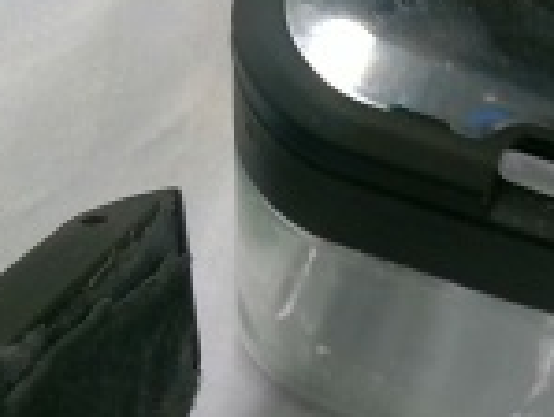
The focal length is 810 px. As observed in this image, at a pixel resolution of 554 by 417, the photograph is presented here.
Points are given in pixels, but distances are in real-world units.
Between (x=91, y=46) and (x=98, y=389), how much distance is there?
0.125 metres

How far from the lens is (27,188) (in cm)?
17.4

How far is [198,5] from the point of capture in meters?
0.200

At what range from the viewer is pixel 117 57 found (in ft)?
0.627

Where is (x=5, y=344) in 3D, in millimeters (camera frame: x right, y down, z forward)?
(-21, 11, 72)

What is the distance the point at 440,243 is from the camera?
8.2 centimetres

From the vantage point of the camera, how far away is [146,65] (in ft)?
0.624

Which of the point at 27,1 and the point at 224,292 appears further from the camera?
the point at 27,1

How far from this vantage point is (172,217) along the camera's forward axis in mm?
96

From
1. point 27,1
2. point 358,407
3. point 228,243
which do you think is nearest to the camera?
point 358,407

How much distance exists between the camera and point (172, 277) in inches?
3.62

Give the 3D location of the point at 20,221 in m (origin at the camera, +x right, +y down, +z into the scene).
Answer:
(-0.047, 0.003, 0.170)

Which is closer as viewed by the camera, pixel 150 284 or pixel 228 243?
pixel 150 284

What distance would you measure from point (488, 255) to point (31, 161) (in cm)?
11.9

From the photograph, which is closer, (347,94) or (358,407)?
(347,94)

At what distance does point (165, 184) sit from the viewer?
0.575ft

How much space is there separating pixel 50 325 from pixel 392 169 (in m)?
0.033

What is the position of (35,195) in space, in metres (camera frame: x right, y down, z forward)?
(-0.046, -0.002, 0.173)

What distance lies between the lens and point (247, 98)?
0.085m

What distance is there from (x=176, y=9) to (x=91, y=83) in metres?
0.028

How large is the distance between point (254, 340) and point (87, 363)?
7.4 cm

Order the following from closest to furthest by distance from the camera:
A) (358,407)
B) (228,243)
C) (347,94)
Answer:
(347,94) → (358,407) → (228,243)
